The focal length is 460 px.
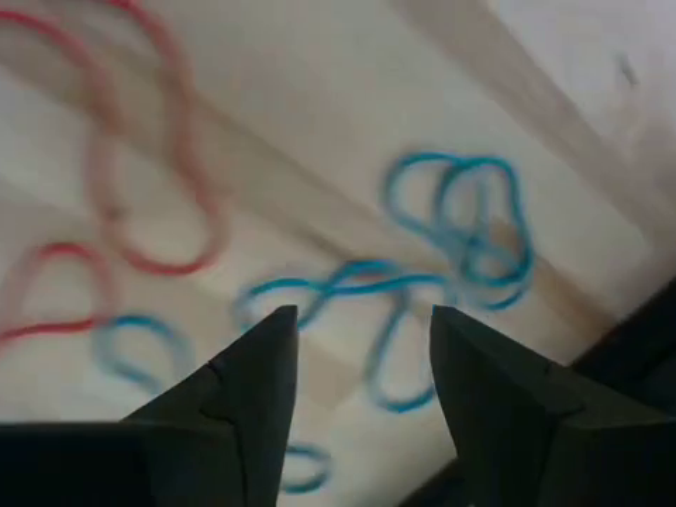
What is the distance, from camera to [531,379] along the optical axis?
2.81 inches

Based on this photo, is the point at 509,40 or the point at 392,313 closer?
the point at 509,40

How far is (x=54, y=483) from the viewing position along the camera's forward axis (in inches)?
1.41

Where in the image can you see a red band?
(102, 172)

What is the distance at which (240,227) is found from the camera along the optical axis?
15.9cm

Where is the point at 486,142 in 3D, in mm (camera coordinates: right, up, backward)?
(51, 38, -157)

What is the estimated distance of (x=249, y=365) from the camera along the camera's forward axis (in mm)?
74

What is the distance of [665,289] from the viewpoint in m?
0.201

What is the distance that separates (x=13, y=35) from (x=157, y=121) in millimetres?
42

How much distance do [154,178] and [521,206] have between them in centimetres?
13.0

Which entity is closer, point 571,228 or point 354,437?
point 571,228

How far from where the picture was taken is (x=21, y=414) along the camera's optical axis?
0.609 ft

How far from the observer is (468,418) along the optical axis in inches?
3.48

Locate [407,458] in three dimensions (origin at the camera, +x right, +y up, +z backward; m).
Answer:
(0.036, -0.105, -0.234)

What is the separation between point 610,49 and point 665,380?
0.137m

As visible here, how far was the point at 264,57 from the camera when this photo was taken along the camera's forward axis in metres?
0.133

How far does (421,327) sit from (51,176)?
0.481 ft

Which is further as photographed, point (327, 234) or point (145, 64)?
point (327, 234)
